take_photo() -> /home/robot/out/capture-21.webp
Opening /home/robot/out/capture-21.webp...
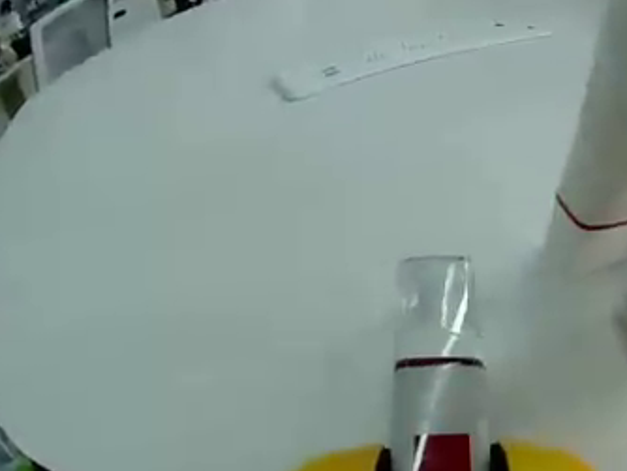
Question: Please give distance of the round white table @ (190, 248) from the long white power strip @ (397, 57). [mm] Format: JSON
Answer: {"result_mm": 233}

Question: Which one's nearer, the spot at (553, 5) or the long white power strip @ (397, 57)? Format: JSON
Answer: {"result": "long white power strip @ (397, 57)"}

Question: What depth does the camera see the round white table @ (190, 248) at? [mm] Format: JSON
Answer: {"result_mm": 205}

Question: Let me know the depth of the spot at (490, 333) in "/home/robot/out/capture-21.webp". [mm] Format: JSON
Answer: {"result_mm": 135}

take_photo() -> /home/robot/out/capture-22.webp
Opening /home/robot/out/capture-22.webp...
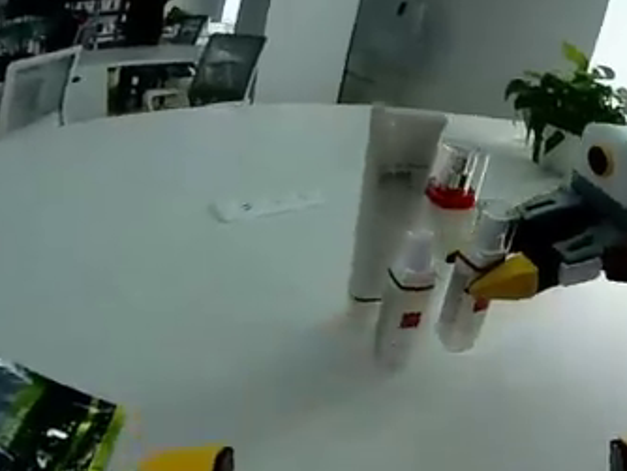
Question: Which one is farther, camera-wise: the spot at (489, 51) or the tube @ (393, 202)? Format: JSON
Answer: {"result": "spot at (489, 51)"}

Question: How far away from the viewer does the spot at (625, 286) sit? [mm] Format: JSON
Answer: {"result_mm": 445}

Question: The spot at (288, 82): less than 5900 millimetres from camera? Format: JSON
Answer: {"result": true}

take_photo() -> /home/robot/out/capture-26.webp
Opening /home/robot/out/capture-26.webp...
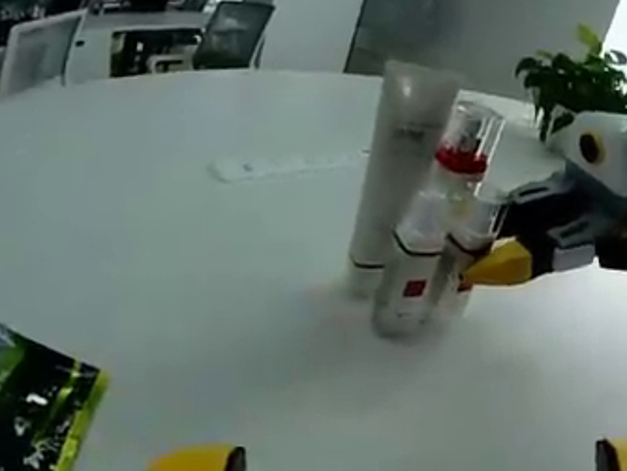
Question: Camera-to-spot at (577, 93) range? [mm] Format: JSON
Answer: {"result_mm": 775}

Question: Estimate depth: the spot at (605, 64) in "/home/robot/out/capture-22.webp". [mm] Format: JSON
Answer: {"result_mm": 1829}

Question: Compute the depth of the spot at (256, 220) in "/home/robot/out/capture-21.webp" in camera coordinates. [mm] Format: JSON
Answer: {"result_mm": 206}

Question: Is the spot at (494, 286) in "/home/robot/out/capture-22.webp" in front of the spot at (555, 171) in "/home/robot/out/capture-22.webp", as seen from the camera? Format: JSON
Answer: {"result": true}

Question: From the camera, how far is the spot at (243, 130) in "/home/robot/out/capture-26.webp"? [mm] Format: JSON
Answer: {"result_mm": 605}

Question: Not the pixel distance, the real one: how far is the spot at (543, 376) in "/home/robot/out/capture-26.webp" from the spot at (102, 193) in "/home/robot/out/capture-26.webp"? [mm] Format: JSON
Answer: {"result_mm": 482}

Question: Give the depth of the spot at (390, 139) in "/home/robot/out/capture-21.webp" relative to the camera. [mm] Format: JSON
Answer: {"result_mm": 230}

